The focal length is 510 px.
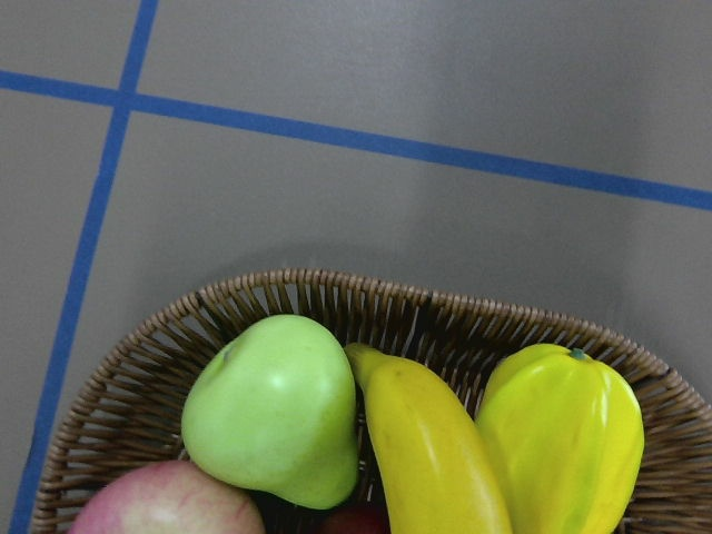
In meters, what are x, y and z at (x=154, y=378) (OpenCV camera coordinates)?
(-0.097, 0.054, 0.246)

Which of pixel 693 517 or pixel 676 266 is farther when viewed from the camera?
pixel 676 266

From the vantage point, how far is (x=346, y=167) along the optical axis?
10.86 inches

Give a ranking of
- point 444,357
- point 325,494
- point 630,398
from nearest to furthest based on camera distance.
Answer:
point 630,398 → point 325,494 → point 444,357

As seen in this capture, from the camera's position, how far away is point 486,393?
0.21 m

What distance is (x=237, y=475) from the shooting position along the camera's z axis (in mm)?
200

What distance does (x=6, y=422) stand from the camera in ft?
0.89

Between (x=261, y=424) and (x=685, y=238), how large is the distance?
23.1 centimetres

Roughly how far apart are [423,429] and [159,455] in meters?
0.14

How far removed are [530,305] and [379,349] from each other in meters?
0.08

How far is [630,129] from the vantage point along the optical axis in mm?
272

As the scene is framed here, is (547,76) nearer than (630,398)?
No

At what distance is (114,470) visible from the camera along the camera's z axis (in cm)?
24.2

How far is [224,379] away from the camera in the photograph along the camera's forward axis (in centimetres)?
20.2

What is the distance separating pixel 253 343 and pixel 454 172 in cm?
14.1

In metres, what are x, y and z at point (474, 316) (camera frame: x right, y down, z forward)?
(0.052, 0.022, 0.225)

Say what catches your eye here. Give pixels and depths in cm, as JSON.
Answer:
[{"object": "ribbed yellow fruit", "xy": [563, 439], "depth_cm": 18.5}, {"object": "green fruit", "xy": [273, 406], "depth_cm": 19.4}, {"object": "apple", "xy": [167, 506], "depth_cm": 19.3}]

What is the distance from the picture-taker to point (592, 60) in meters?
0.28
